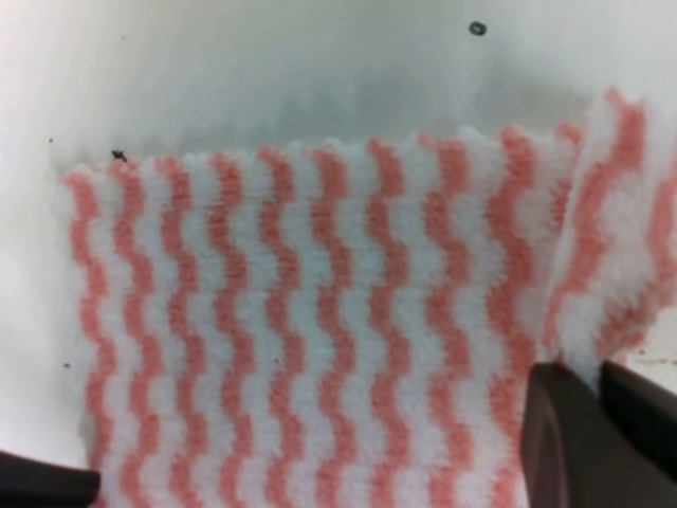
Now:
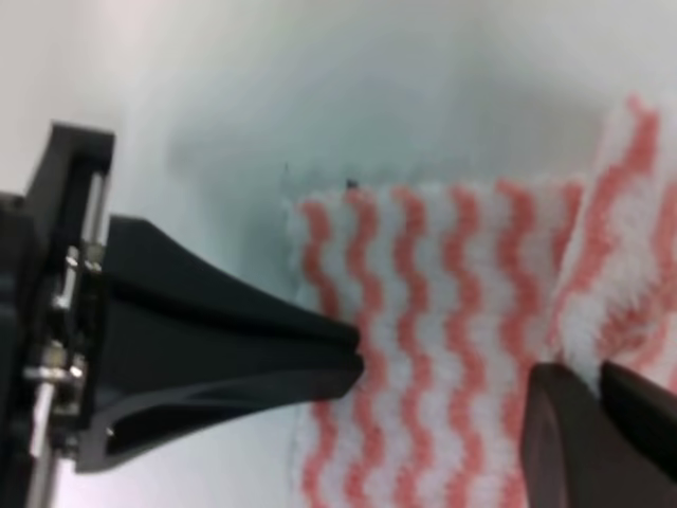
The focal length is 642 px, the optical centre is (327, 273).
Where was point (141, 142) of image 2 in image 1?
out of view
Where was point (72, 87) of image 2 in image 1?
out of view
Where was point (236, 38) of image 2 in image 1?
out of view
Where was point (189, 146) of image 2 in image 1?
out of view
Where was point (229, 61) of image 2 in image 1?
out of view
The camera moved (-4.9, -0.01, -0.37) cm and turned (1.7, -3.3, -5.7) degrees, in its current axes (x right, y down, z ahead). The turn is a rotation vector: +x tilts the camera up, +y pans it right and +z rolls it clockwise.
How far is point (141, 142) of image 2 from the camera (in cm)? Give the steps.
Same point in image 1: out of view, so can't triangulate
Estimated depth ≈ 20.1 cm
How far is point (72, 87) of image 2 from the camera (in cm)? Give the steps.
Same point in image 1: out of view, so can't triangulate
Estimated depth ≈ 20.7 cm
